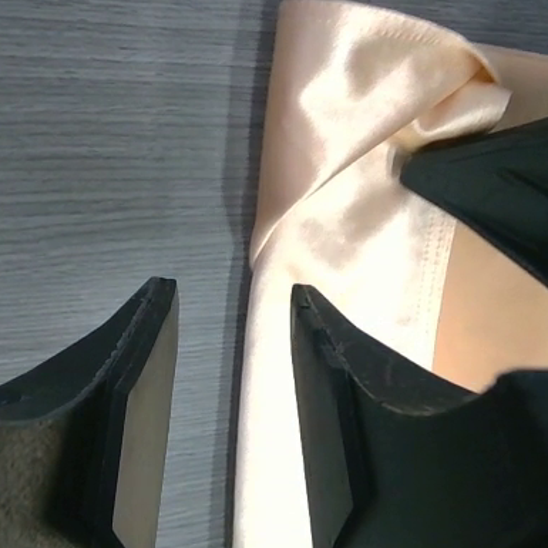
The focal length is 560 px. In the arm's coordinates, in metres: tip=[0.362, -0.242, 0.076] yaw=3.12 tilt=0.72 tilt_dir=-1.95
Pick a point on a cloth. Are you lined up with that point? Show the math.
Cloth: at (372, 83)
Spot straight below the gripper: (185, 243)
Offset right in the picture ≈ 0.056 m
Offset up in the picture ≈ 0.057 m
Picture right, in the arm's axes = (cos(yaw), sin(yaw)) = (cos(3.12), sin(3.12)) = (-1.000, 0.022)
Picture up, in the arm's axes = (-sin(yaw), cos(yaw)) = (-0.022, -1.000)
Move = offset right * picture right + offset up * picture up = 0.056 * (-1.000, 0.022) + 0.057 * (-0.022, -1.000) = (-0.057, -0.056) m
Goal = tip + move = (0.362, -0.242) + (-0.057, -0.056) = (0.305, -0.298) m
Length of the move = sqrt((-0.057)^2 + (-0.056)^2) = 0.080 m
Lined up (within 0.02 m)? 0.080 >= 0.02, so no
